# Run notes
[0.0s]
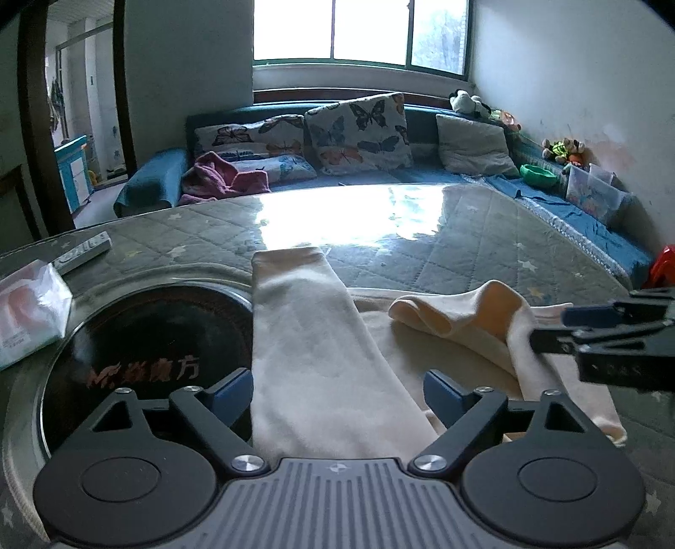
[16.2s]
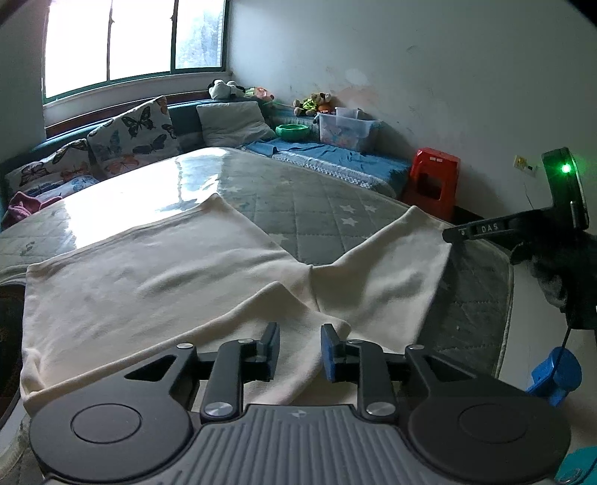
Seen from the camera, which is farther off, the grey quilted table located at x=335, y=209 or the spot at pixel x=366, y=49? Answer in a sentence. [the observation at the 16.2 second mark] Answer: The spot at pixel x=366, y=49, it's more distant.
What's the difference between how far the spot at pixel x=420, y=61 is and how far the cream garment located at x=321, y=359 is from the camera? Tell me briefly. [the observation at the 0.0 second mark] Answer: Just about 198.8 centimeters.
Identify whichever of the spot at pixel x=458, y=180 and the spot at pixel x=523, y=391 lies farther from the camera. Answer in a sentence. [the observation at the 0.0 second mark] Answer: The spot at pixel x=458, y=180 is further away.
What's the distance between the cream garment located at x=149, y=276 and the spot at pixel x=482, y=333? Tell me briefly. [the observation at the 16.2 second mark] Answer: About 31.2 centimeters apart.
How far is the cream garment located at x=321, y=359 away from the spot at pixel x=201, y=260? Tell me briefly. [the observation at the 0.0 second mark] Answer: About 20.3 centimeters.
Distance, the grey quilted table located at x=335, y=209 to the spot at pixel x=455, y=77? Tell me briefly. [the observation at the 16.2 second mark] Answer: roughly 184.2 centimeters
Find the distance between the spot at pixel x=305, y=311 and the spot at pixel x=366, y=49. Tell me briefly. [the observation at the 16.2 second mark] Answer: Approximately 226.8 centimeters.
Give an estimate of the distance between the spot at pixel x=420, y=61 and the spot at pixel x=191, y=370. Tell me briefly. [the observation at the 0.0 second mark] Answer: 313.2 centimeters
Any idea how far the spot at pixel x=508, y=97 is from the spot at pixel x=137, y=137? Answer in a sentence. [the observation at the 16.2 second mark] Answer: It's about 245.8 centimeters.
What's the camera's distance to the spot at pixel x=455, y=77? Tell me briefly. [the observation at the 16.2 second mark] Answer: 134.2 centimeters, roughly.
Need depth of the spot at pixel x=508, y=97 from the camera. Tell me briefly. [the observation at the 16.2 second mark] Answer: About 117.2 centimeters from the camera.
